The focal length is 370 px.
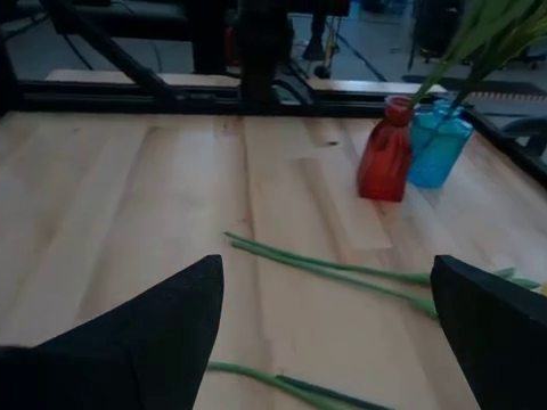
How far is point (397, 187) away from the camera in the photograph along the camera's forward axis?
1.342ft

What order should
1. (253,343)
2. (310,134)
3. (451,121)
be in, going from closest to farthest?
(253,343)
(451,121)
(310,134)

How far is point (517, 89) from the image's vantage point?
330.0cm

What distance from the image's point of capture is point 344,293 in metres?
0.311

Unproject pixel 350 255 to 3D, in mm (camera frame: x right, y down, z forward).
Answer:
(73, 48, 347)

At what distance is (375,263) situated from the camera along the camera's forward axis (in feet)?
1.116

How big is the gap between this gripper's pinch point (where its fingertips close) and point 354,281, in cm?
22.3

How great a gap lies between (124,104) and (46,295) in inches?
13.36

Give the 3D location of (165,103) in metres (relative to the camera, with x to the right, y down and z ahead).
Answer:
(-0.158, -0.151, 0.559)

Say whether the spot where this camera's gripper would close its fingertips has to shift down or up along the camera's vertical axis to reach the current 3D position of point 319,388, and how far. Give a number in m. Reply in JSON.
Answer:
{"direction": "down", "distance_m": 0.104}

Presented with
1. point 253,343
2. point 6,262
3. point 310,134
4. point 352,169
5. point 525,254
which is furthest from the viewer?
point 310,134

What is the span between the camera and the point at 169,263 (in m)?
0.328

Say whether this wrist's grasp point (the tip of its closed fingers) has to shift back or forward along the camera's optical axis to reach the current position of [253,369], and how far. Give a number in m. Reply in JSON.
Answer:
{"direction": "forward", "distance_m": 0.145}

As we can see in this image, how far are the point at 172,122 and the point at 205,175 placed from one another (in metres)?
0.151

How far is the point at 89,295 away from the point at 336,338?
0.642 ft

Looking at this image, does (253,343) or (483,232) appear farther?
(483,232)

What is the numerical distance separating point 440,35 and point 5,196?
15.330ft

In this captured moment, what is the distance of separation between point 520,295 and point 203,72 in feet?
3.107

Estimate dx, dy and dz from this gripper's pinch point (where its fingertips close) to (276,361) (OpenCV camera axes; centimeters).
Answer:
(-1.5, 9.1, 15.2)

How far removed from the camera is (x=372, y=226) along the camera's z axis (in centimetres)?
38.4

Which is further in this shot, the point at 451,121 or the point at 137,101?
the point at 137,101

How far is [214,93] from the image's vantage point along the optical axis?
0.592 m

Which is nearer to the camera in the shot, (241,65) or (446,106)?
(446,106)

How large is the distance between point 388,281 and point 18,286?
0.303 metres

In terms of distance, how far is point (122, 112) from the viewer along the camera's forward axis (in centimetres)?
55.6

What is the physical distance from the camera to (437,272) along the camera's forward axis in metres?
0.101

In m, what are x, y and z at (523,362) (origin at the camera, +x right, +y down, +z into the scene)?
(0.047, 0.030, 0.066)
